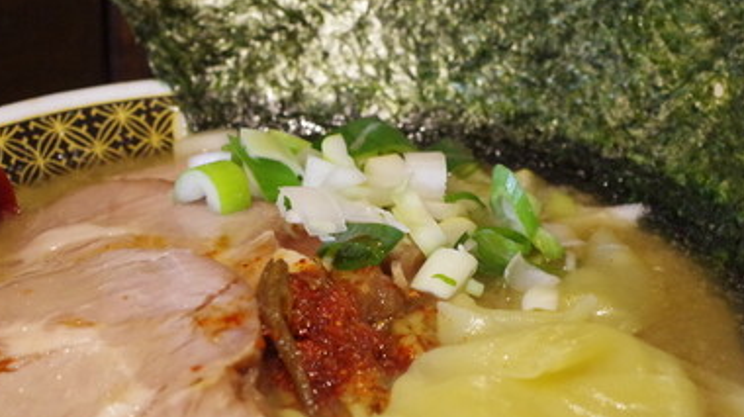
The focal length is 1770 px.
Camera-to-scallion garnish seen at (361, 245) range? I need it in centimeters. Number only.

36.8

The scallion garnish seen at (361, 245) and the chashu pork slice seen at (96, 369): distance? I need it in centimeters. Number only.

7.0

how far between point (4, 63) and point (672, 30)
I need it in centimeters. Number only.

19.5

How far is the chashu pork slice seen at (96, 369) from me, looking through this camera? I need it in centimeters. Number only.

32.5

